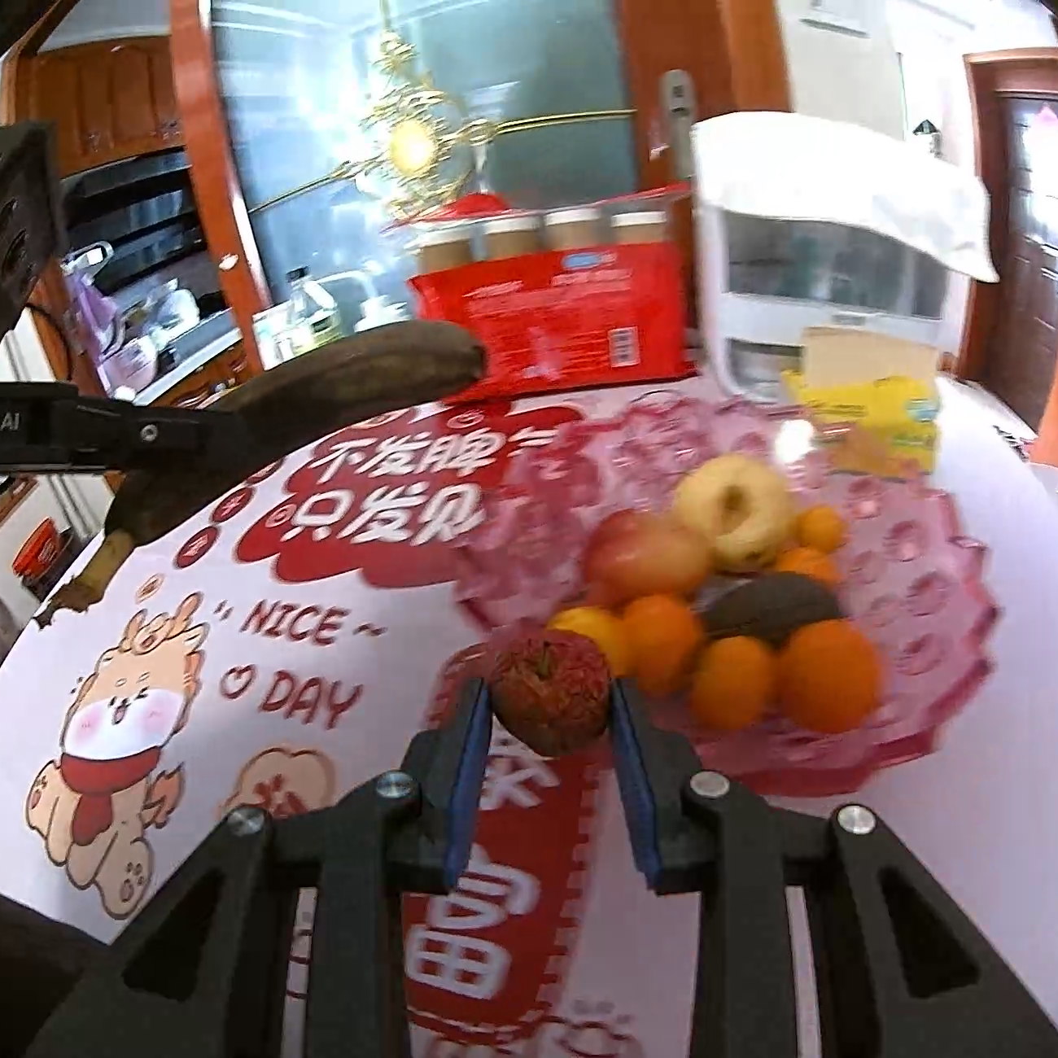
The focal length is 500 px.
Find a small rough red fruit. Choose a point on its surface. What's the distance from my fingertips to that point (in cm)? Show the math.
Where the fingertips would meet: at (552, 697), depth ≈ 12.9 cm
Small rough red fruit: at (548, 684), depth ≈ 10.8 cm
Ahead = object depth - fingertip depth = 10.8 - 12.9 = -2.1 cm
Right of the fingertips ≈ -0.1 cm
Down from the fingertips ≈ -0.9 cm
Distance = √(ahead² + right² + down²) = √((-2.1)² + (-0.1)² + (-0.9)²) = 2.3 cm
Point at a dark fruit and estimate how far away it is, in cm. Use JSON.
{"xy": [775, 604], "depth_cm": 20.3}
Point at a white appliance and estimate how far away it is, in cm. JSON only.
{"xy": [824, 222], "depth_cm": 28.7}
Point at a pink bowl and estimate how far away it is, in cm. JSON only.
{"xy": [911, 570], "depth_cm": 22.2}
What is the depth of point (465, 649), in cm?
28.4
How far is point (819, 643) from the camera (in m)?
0.17
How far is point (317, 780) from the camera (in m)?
0.23
